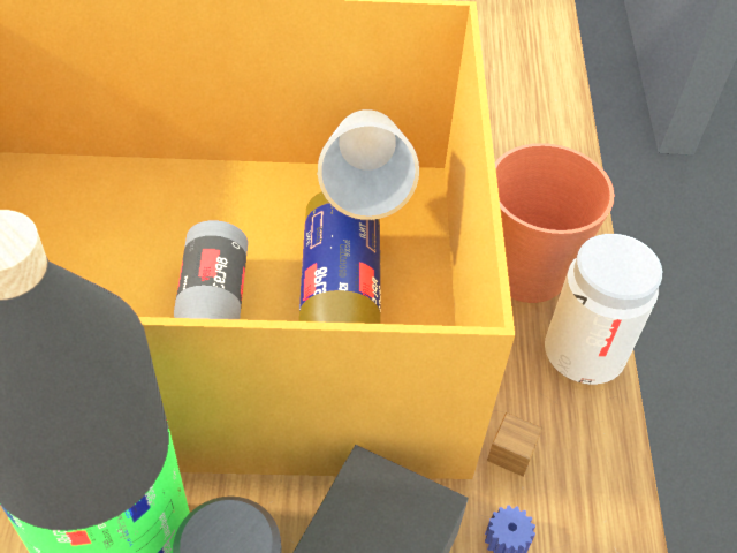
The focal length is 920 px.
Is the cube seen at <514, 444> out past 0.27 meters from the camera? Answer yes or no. Yes
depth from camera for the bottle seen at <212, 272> About 0.66 meters
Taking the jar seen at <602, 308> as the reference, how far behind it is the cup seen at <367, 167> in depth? About 0.12 meters
